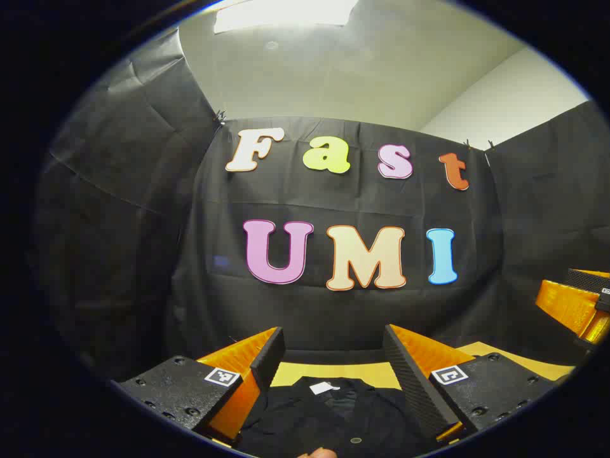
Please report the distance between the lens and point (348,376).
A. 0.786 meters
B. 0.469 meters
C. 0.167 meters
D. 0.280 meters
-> B. 0.469 meters
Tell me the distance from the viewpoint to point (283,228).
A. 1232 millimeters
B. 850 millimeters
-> B. 850 millimeters
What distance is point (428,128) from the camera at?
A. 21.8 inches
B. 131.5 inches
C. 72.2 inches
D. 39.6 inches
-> C. 72.2 inches
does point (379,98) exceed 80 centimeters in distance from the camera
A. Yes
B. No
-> A. Yes
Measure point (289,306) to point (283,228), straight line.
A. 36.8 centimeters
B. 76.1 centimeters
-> A. 36.8 centimeters
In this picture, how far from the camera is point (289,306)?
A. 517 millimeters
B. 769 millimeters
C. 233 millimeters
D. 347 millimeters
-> B. 769 millimeters
